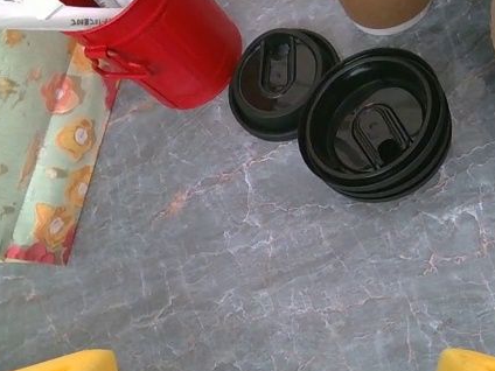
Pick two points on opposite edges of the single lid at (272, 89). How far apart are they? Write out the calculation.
True size ≈ 8.3 cm
Endpoints: (249, 132), (305, 31)
Size in the image = √((305 - 249)² + (132 - 31)²) = 115 px
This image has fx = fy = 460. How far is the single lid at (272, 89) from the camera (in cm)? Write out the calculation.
Depth = focal length · true size / size in the image = 460 · 8.3 / 115 = 33.2 cm
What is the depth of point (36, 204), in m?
0.350
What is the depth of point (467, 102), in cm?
29.5
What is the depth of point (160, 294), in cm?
34.3
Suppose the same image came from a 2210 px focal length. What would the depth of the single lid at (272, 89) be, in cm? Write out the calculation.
Depth = focal length · true size / size in the image = 2210 · 8.3 / 115 = 159.5 cm
